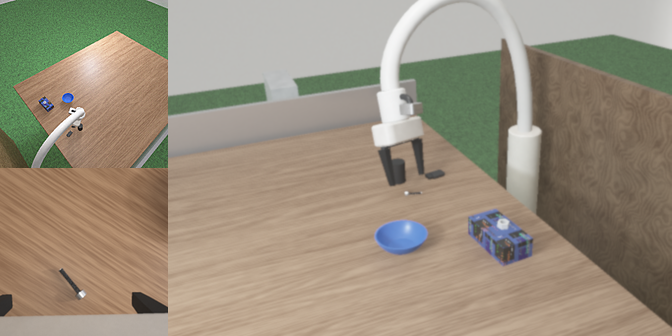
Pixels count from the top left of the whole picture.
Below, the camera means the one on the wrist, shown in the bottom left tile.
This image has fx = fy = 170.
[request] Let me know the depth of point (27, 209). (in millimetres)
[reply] around 191 mm
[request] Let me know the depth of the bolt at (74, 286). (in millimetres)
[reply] around 174 mm
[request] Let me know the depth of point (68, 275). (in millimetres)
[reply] around 183 mm
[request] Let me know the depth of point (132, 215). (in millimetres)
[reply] around 212 mm
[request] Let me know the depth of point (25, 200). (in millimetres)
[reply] around 193 mm
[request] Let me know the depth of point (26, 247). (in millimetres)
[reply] around 182 mm
